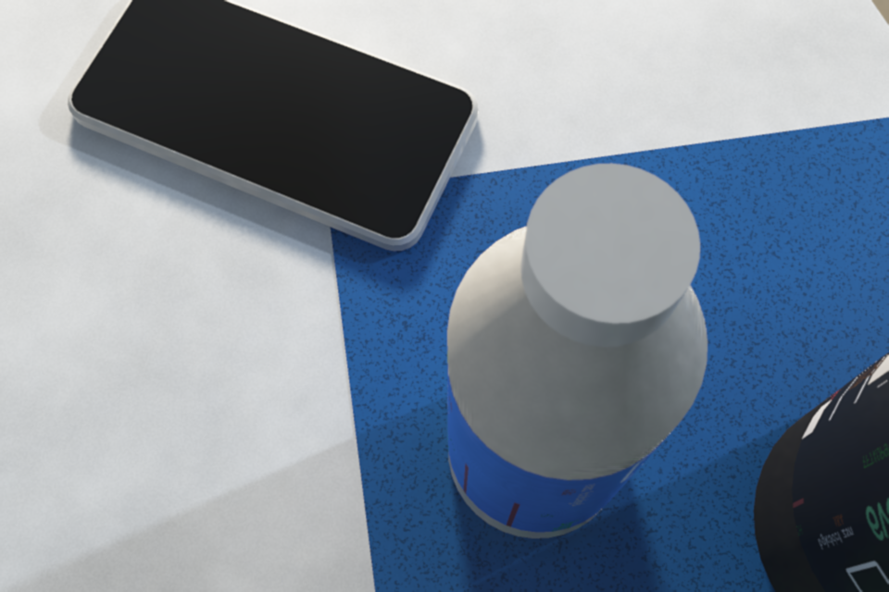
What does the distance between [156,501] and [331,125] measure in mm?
144

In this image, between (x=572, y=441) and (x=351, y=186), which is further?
(x=351, y=186)

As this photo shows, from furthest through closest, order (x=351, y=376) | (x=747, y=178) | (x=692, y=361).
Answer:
(x=747, y=178), (x=351, y=376), (x=692, y=361)

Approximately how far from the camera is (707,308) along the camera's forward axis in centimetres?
35.5

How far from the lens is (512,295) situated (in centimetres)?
19.9

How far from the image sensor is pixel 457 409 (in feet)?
0.79

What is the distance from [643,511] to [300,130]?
0.585 feet

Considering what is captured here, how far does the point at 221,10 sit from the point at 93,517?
0.19 meters

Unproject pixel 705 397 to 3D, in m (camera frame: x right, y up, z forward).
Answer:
(0.087, -0.034, 0.344)

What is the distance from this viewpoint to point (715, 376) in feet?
1.14

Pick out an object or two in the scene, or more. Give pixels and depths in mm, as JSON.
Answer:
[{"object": "bottle", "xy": [573, 351], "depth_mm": 191}]

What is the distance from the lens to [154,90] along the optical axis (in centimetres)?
37.7

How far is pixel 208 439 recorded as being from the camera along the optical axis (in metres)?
0.34

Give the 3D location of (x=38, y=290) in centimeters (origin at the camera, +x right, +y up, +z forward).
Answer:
(-14.2, 0.2, 35.9)

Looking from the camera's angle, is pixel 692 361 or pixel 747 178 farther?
pixel 747 178

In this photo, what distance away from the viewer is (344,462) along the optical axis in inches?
13.29

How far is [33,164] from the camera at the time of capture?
377mm

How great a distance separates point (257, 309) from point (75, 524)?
9.1 cm
